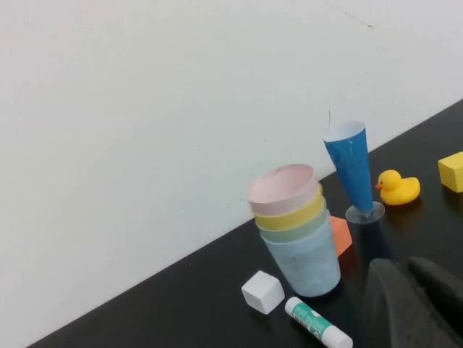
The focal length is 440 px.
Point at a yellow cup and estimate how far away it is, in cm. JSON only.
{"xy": [275, 222], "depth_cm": 45.0}
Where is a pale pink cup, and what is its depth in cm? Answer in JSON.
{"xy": [288, 188], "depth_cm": 47.4}
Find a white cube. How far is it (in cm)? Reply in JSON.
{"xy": [262, 291], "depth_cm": 50.0}
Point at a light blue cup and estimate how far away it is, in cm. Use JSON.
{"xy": [307, 262], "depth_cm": 47.2}
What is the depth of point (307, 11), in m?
0.651
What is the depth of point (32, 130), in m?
0.530
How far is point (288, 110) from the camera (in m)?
0.689
